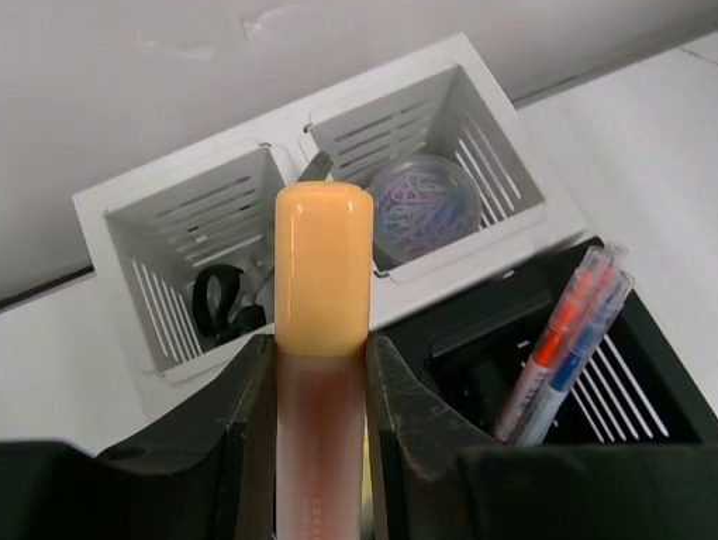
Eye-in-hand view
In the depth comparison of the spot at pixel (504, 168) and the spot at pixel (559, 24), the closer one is the spot at pixel (504, 168).
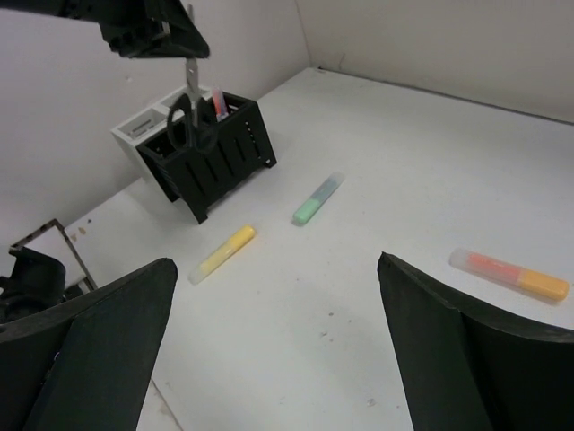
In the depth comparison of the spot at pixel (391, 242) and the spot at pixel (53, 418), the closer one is the spot at pixel (53, 418).
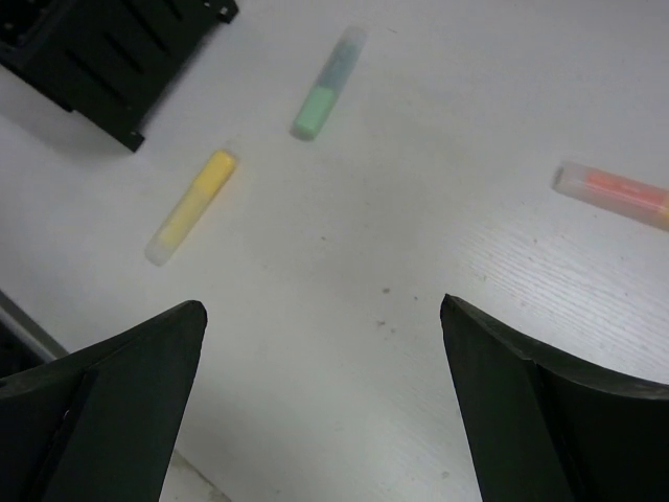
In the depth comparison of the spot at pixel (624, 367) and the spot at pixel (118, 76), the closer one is the spot at pixel (624, 367).
